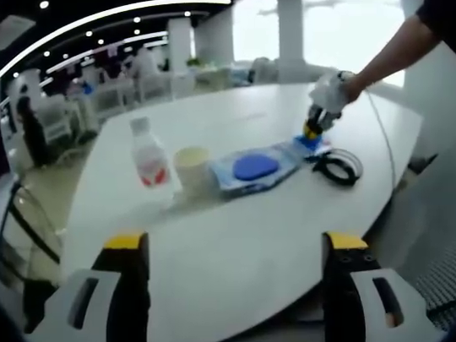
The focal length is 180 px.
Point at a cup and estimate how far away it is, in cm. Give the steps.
Location: (190, 160)
Endpoints: (188, 146), (199, 197)
Size in the image = √((199 - 188)² + (197 - 146)²) = 52 px
Physical size ≈ 10.0 cm
Distance = focal length × physical size / size in the image = 180 × 10.0 / 52 = 34.6 cm
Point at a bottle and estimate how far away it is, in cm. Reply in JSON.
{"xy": [149, 155], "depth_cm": 25.8}
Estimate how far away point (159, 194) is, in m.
0.35
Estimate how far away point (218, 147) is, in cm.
51.4
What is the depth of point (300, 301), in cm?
16.5
